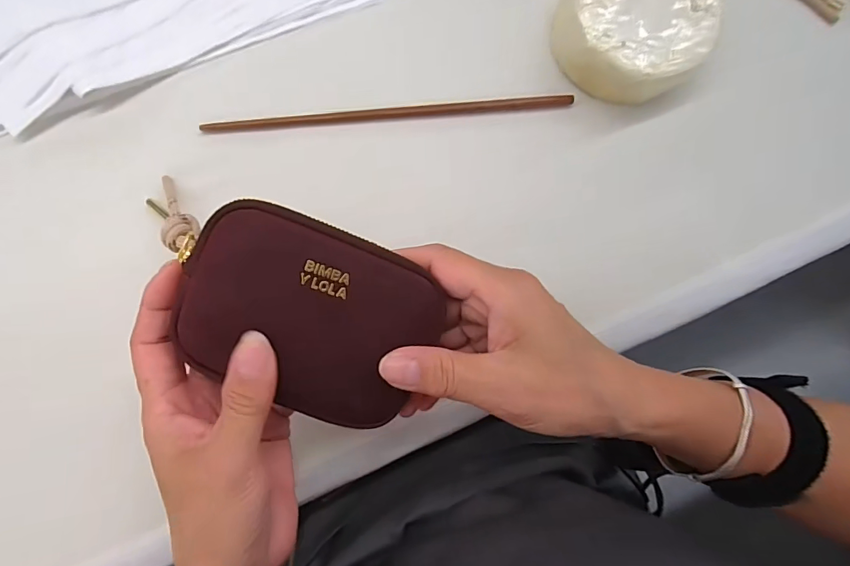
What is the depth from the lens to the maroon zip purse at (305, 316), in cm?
20.6
